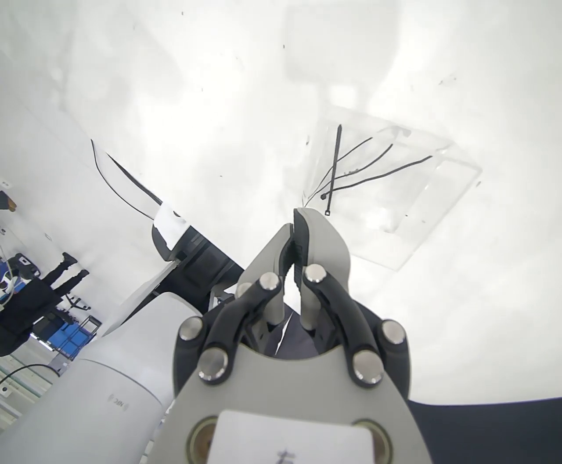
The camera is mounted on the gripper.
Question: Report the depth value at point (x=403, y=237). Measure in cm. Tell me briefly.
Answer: Along the camera's viewing axis, point (x=403, y=237) is 19.2 centimeters out.

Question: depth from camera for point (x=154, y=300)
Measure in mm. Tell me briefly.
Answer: In this image, the depth of point (x=154, y=300) is roughly 486 millimeters.

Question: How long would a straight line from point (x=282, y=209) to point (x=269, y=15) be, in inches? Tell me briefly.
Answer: A straight line from point (x=282, y=209) to point (x=269, y=15) would be 5.8 inches long.

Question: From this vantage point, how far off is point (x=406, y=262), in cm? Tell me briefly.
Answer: In camera coordinates, point (x=406, y=262) has a depth of 20.9 centimeters.

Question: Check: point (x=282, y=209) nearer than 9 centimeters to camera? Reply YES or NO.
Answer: NO

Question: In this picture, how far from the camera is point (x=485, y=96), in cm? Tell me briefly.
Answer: In camera coordinates, point (x=485, y=96) has a depth of 11.7 centimeters.

